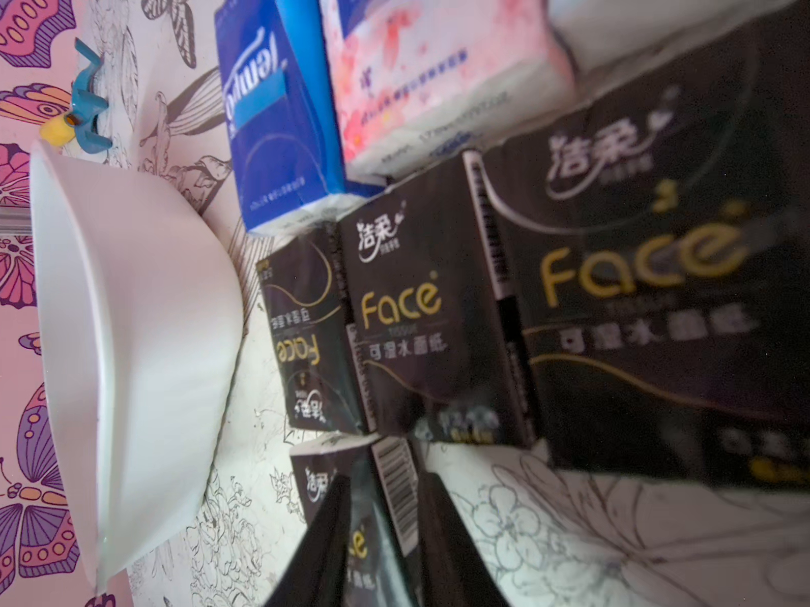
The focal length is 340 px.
Question: How distant is the lone packet at pixel 313,477 from the gripper fingertips?
Answer: 30 millimeters

